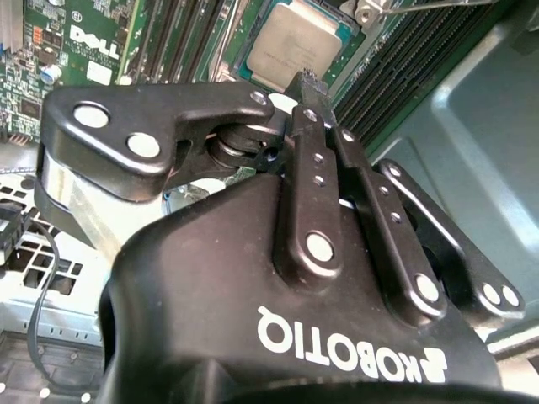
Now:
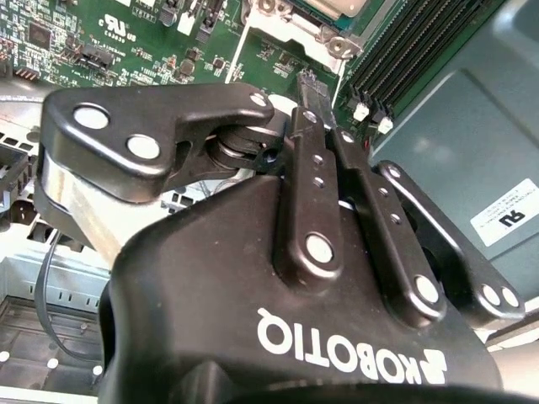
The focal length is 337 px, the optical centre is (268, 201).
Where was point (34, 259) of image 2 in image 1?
[26, 303]
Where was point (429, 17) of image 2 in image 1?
[375, 93]
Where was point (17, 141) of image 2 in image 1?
[12, 190]
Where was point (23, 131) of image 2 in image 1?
[17, 179]
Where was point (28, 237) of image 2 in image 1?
[21, 283]
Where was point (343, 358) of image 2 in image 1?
on the gripper
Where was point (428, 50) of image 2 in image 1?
[377, 118]
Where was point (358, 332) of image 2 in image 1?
on the gripper
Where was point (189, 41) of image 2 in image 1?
hidden
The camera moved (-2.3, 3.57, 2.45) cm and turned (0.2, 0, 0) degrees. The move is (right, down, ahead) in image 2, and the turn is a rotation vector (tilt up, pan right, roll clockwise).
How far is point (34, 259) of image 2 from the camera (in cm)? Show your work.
In image 1: (26, 303)
Lens distortion: small
Corrected for the turn = (26, 303) rotated by (-0.2, 0, 0) degrees = (26, 304)
Shift in y = 304 − 259 = 45 px
Pixels from centre = 304 − 201 = 103 px
Depth = (focal length × move down − pixels from centre × move ahead) ÷ shift = (337 × 3.57 − 103 × 2.45) ÷ 45 = (1203.09 − 252.35) ÷ 45 = 950.74 ÷ 45 = 21.1 cm
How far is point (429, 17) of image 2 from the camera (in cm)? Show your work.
In image 1: (375, 93)
Lens distortion: small
Corrected for the turn = (375, 93) rotated by (-0.2, 0, 0) degrees = (375, 94)
Shift in y = 94 − 17 = 77 px
Pixels from centre = 94 − 201 = -107 px
Depth = (focal length × move down − pixels from centre × move ahead) ÷ shift = (337 × 3.57 − (-107) × 2.45) ÷ 77 = (1203.09 − (-262.15)) ÷ 77 = 1465.24 ÷ 77 = 19.0 cm
